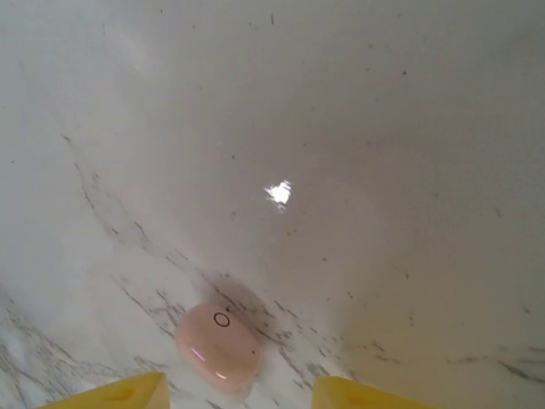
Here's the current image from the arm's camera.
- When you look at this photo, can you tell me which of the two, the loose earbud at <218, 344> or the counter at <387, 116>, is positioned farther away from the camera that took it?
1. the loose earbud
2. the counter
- 1
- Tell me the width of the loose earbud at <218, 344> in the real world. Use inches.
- 0.6 inches
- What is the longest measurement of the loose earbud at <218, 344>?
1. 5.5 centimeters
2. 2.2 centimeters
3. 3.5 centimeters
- 2
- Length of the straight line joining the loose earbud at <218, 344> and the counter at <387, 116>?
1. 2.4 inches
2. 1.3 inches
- 1
